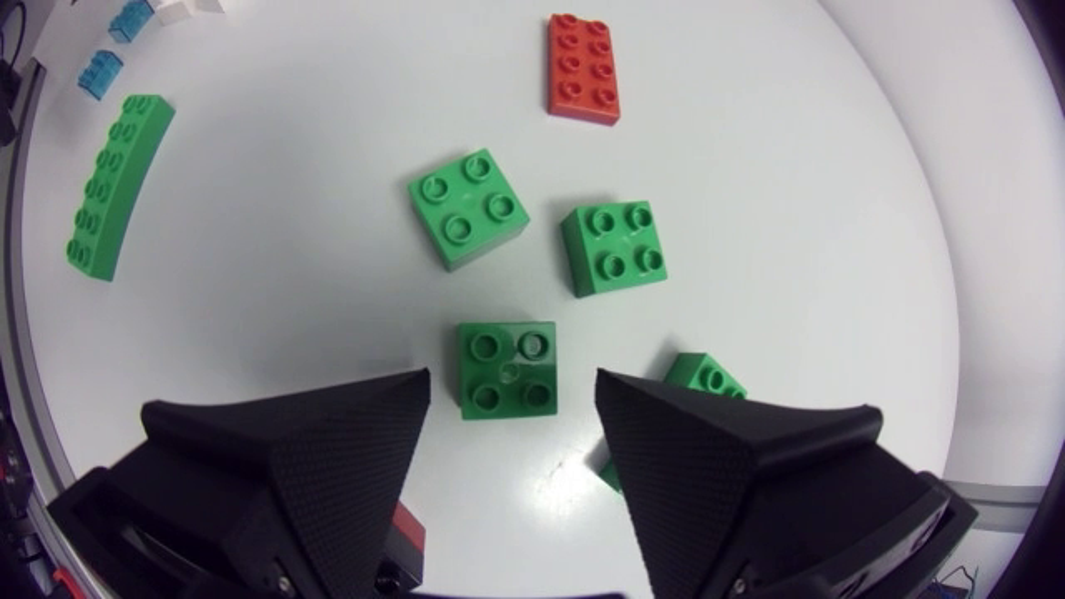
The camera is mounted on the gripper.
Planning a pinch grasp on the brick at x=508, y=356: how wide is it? Just about 0.031 m.
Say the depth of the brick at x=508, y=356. Depth: 0.118 m.
